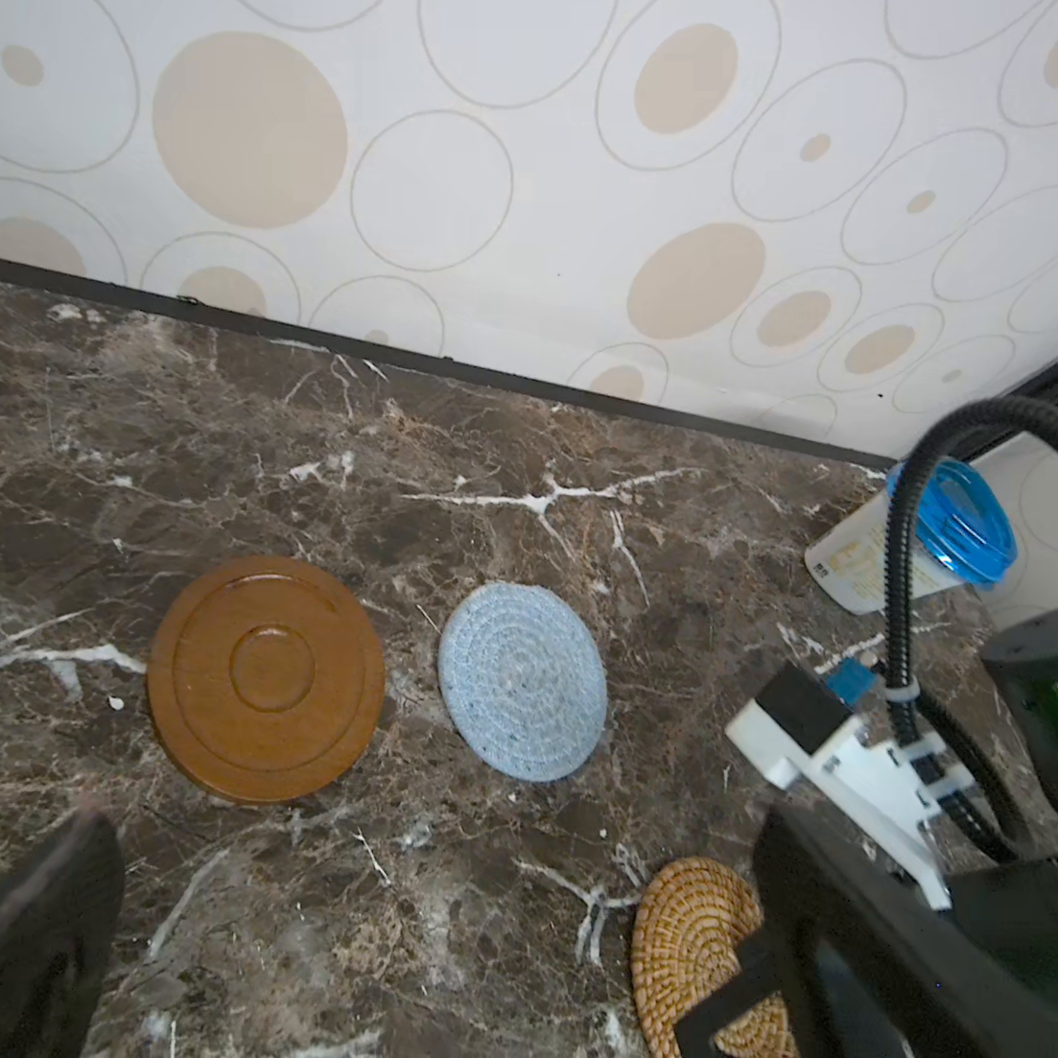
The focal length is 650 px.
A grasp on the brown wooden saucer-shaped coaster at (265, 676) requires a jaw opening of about 4.2 inches.
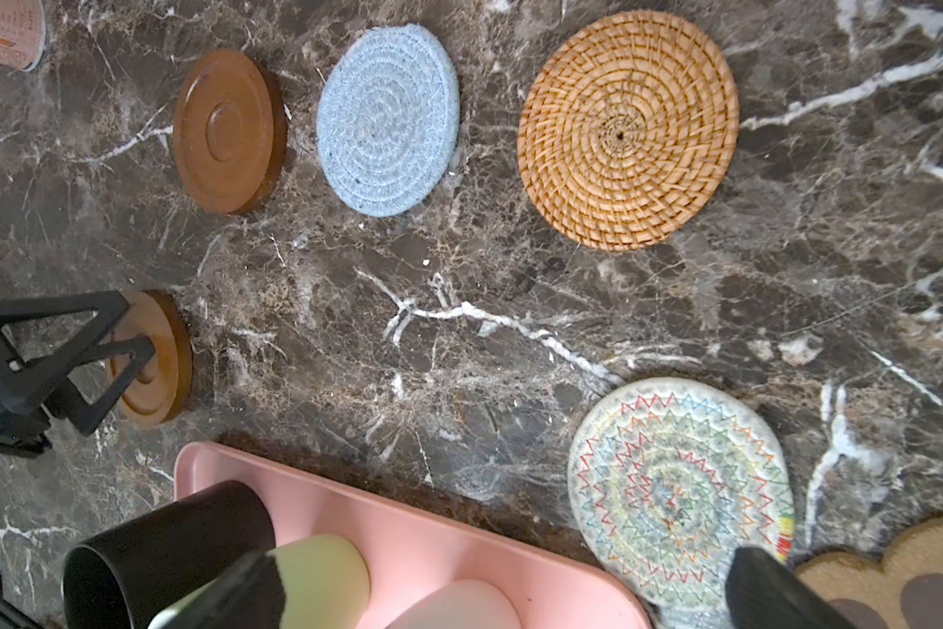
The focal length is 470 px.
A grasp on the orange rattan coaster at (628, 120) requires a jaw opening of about 4.1 inches.
